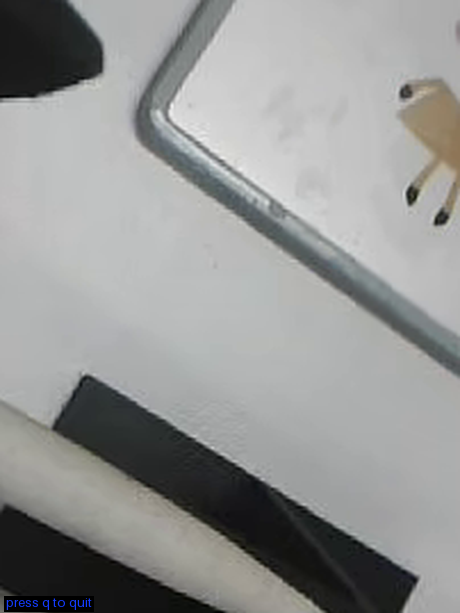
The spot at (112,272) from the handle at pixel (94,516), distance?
about 164 mm
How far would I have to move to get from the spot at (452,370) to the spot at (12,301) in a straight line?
about 176 mm
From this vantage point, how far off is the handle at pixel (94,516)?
about 246 mm
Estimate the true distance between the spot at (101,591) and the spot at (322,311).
about 133 mm
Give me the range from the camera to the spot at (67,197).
about 393 mm
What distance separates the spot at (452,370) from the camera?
about 445 mm
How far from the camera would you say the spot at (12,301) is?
about 384 mm
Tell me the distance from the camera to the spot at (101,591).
about 387 mm
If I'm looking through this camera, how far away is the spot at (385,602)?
about 428 mm
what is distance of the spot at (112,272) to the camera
about 398 mm
